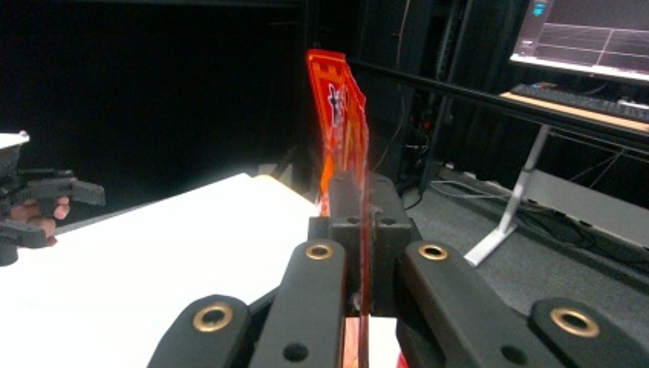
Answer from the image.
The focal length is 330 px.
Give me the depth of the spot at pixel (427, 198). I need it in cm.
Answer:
199.1 cm
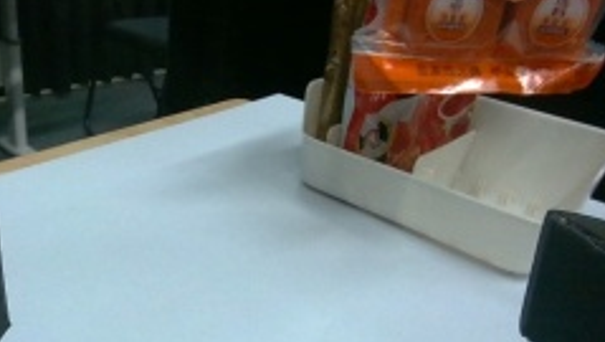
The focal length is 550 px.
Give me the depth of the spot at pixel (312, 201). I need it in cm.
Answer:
49.8 cm
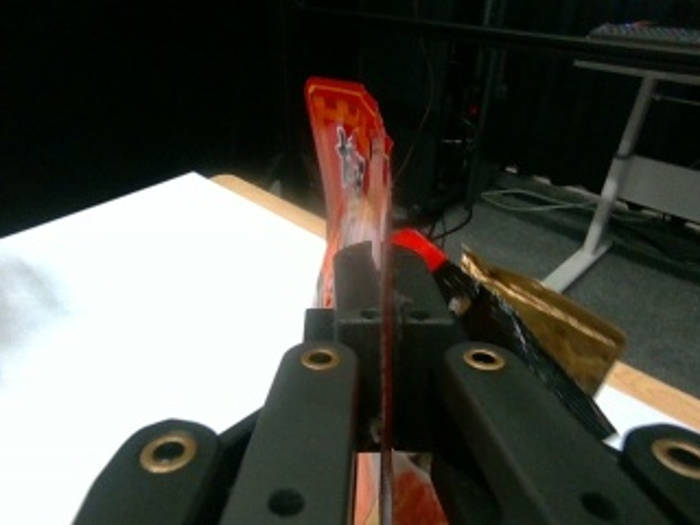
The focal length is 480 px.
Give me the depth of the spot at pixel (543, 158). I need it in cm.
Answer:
216.4 cm
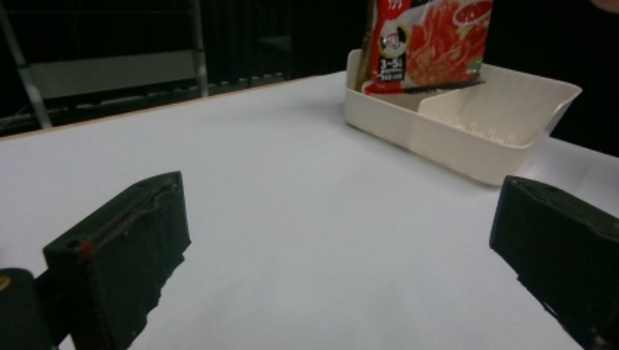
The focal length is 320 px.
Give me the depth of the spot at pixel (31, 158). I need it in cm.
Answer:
30.3 cm
